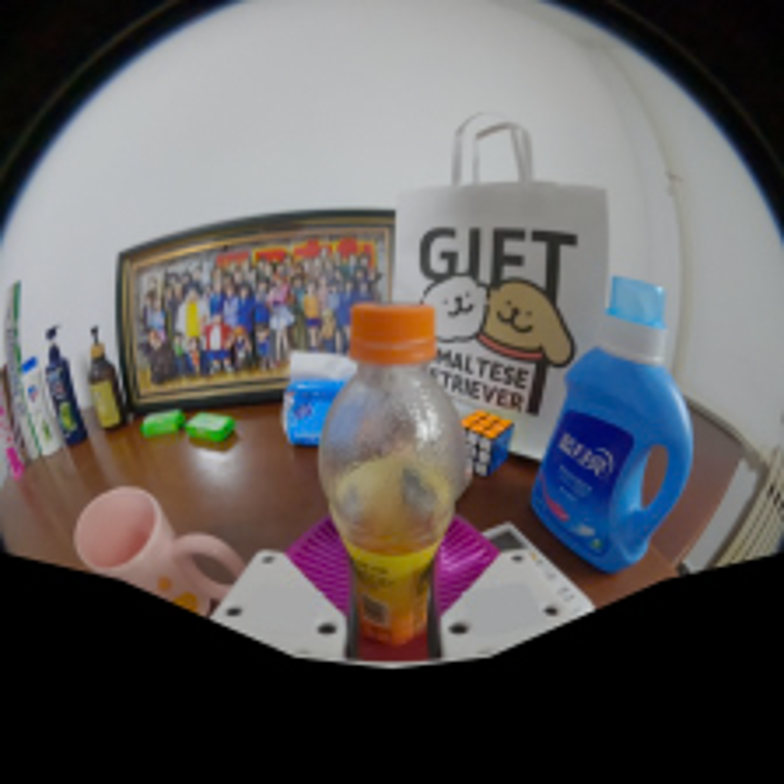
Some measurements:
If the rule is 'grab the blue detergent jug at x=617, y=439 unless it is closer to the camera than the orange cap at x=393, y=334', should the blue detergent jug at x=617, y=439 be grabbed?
yes
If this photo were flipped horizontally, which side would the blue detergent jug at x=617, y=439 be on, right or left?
left
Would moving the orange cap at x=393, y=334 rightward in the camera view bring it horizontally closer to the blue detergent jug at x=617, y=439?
yes
